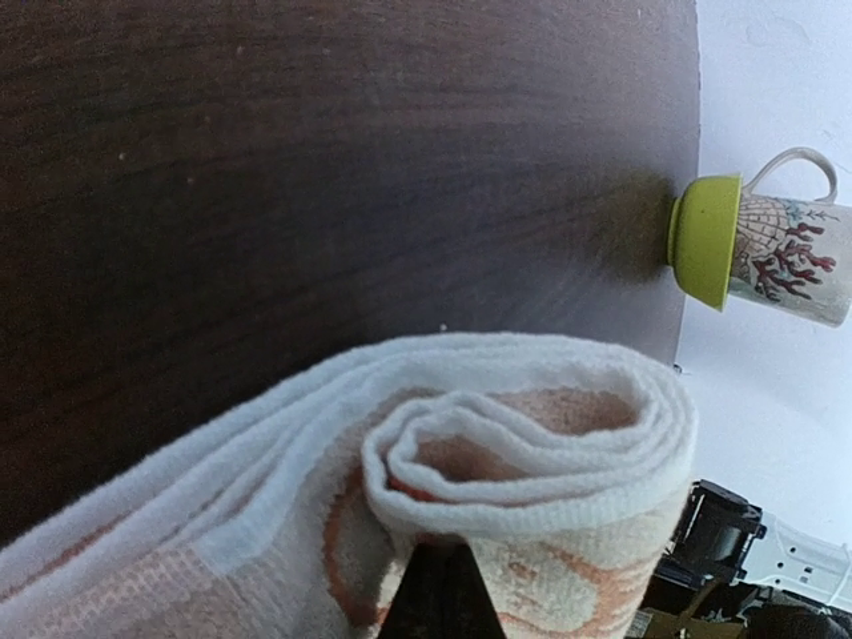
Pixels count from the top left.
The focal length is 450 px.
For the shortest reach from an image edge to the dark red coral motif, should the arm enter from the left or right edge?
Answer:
Right
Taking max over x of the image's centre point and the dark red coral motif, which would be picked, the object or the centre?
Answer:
The object
